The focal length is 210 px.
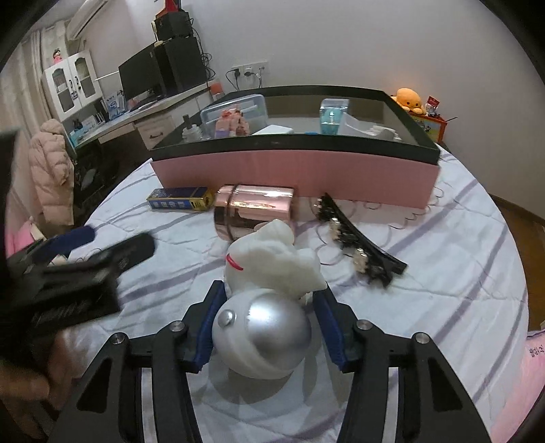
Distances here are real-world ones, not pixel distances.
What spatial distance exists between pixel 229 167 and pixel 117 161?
1945 millimetres

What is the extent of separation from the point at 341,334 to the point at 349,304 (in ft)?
0.162

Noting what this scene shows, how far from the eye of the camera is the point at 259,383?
92 mm

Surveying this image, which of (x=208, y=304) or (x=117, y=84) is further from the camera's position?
(x=117, y=84)

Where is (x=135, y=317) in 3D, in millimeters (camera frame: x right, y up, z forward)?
(-100, -62, 125)

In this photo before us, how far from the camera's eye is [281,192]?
0.131 metres

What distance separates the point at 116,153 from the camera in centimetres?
158.6

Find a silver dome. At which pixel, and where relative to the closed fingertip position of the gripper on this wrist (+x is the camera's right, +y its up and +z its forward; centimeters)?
(262, 327), offset (-0.3, 0.2, -5.7)

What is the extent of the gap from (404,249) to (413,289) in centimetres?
3.3

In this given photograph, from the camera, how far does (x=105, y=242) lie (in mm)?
186

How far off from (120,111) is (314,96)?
83.71 inches

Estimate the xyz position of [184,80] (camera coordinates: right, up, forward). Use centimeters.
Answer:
(-49.4, 89.9, 92.0)

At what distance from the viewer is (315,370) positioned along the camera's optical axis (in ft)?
0.303

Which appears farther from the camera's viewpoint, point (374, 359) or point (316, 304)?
point (316, 304)

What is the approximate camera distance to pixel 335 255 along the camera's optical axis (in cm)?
13.9

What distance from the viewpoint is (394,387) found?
0.242 ft

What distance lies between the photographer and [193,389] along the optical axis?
9.0 cm

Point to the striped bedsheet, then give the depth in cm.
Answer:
(443, 273), 11.0 cm

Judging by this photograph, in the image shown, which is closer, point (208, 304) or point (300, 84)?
point (208, 304)
